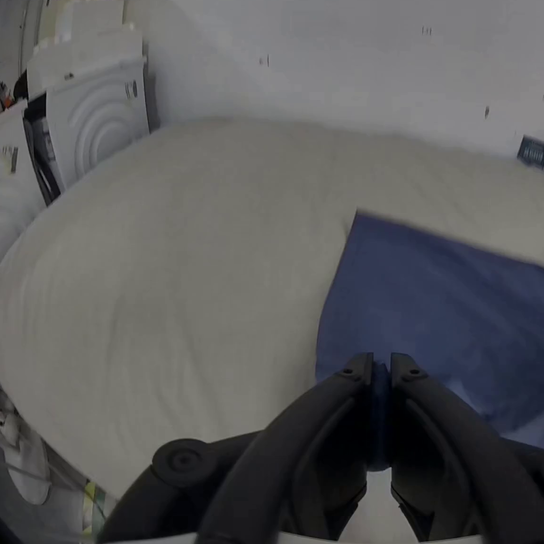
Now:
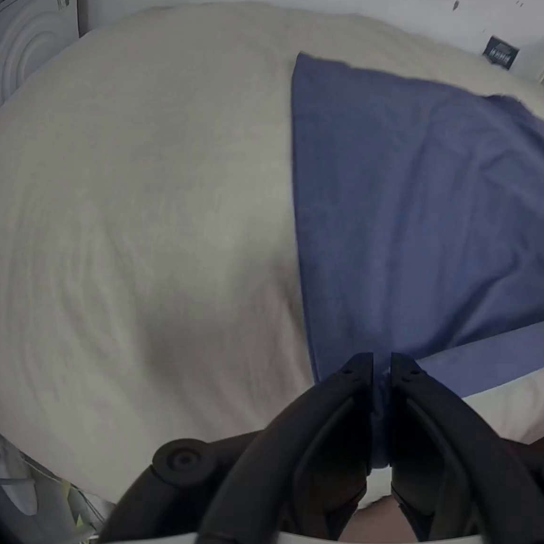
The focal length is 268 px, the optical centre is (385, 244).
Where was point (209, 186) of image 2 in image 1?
[269, 344]
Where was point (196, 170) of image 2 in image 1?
[260, 329]
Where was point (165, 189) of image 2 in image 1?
[238, 341]
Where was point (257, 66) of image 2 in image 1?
[305, 221]
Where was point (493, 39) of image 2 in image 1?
[525, 139]
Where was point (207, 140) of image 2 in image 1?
[266, 303]
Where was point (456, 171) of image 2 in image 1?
[458, 327]
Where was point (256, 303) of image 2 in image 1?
hidden
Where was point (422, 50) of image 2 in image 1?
[453, 175]
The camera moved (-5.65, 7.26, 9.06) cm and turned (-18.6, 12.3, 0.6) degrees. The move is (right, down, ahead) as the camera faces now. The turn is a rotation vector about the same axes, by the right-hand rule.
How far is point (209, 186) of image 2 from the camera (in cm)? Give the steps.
Same point in image 1: (269, 344)
Lens distortion: too large to triangulate
Estimated depth ~ 17.7 cm
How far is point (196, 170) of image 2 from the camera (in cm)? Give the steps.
Same point in image 1: (260, 329)
Lens distortion: too large to triangulate
Estimated depth ~ 18.0 cm
